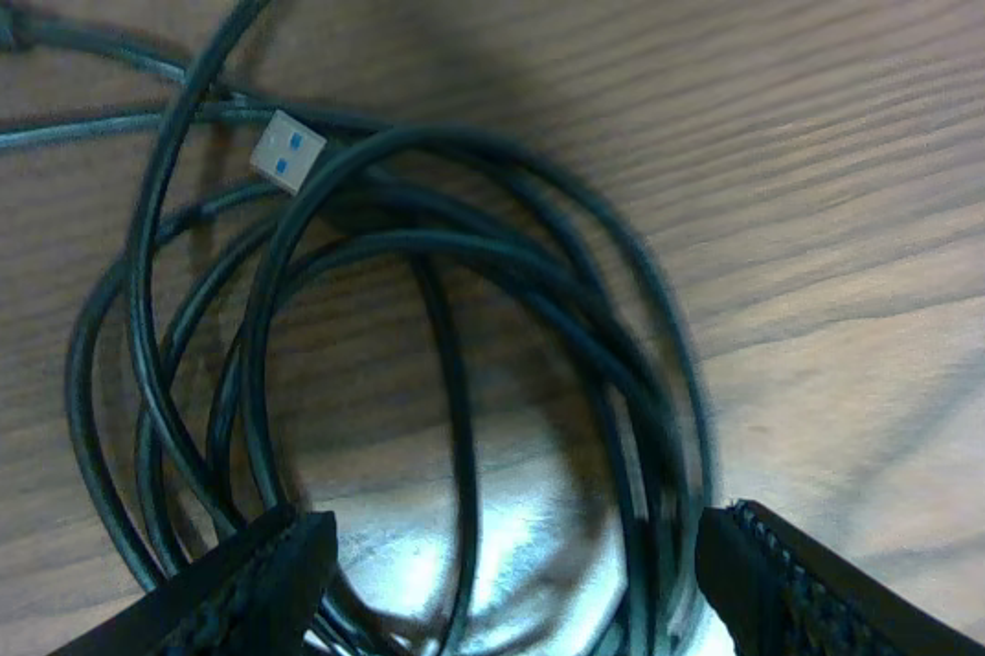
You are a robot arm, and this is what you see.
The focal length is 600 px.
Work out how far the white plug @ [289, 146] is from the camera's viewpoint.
It's 124 mm away.
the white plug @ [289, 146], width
Around 12 mm across.
